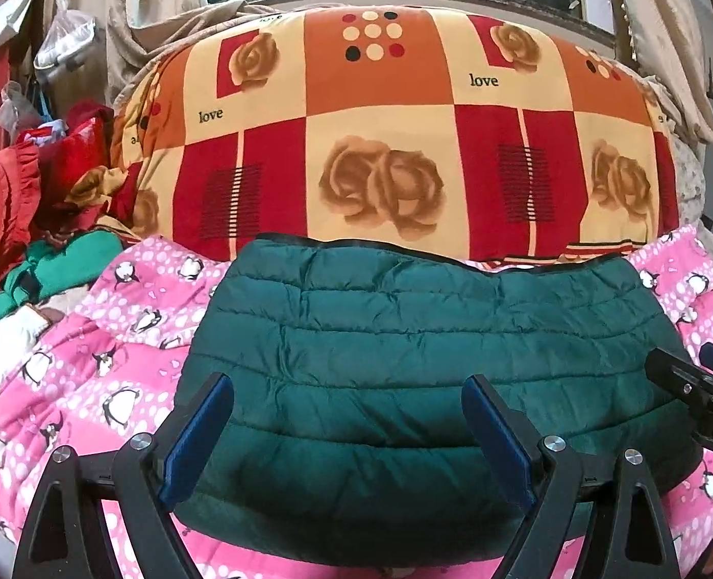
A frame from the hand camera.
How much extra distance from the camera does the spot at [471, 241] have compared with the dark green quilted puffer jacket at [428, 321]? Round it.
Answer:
My estimate is 27 cm.
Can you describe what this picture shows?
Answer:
Two black gripper arms with blue pads reach toward a dark green quilted item lying on a pink penguin-print cover, with a rose-patterned fabric bundle behind it and assorted cloth and bags to the left.
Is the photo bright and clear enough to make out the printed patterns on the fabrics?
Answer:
Yes, the lighting is good and the printed patterns are clear.
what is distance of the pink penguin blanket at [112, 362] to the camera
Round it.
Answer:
Close to 31 cm.
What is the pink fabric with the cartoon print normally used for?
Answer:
Covering a bed or keeping warm
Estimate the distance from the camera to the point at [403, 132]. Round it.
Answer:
It's 48 cm away.
